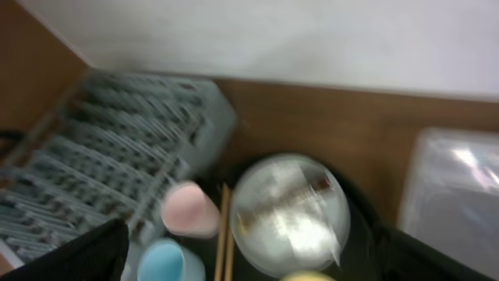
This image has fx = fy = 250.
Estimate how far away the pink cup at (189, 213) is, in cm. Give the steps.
True span: about 8.1 cm
Edges: (187, 236), (194, 183)
Span in pixels = sqrt((194 - 187)^2 + (236 - 183)^2) = 53 px
Distance = focal length * true span / span in pixels = 250 * 8.1 / 53 = 38.2 cm
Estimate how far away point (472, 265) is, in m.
0.307
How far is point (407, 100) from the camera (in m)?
0.452
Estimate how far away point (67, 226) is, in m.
0.557
